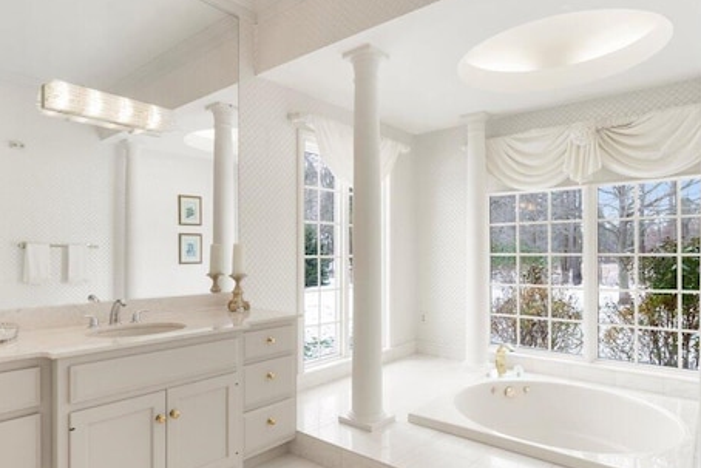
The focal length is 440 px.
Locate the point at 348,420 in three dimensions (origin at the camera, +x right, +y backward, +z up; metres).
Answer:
(-0.02, -2.82, -1.20)

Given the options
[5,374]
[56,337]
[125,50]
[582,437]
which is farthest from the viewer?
[582,437]

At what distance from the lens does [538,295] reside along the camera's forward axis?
168 inches

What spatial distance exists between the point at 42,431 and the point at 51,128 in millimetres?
1429

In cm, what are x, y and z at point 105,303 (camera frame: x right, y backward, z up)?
(-133, -234, -38)

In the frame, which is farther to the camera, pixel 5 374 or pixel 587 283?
pixel 587 283

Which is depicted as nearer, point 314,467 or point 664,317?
point 314,467

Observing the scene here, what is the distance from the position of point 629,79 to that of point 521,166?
103cm

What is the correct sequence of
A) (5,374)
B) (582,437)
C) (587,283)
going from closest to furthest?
(5,374)
(582,437)
(587,283)

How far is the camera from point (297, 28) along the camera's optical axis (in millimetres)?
2944

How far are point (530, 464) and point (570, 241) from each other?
7.63 feet

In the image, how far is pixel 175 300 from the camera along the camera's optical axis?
2.68 meters

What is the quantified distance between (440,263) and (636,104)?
2178mm

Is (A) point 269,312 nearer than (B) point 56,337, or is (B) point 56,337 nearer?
(B) point 56,337

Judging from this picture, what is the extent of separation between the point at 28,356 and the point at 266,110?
2.27 m

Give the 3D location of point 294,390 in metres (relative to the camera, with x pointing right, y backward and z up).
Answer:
(-0.35, -2.69, -0.96)

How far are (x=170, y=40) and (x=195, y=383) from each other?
6.62 feet

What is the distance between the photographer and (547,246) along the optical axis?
166 inches

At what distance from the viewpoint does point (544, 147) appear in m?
4.05

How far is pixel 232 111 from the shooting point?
305cm

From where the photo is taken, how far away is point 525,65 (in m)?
3.79

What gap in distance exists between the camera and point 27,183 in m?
2.08

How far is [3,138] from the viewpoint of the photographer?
202 centimetres
